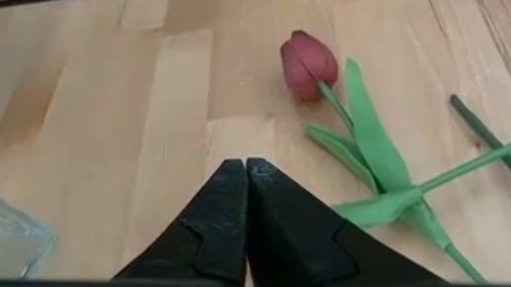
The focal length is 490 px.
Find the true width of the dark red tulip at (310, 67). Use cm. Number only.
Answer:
3.7
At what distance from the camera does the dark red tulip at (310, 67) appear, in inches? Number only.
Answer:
11.9
